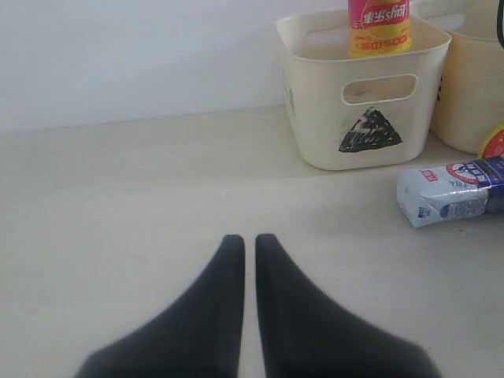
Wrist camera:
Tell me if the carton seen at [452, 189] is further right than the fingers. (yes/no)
yes
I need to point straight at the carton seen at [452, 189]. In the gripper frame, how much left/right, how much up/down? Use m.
right: 0.180; down: 0.067
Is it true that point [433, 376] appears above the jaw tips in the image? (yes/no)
no
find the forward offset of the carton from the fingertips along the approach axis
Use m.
0.224
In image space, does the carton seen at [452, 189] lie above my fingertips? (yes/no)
yes
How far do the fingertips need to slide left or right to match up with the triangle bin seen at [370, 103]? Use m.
right: 0.128
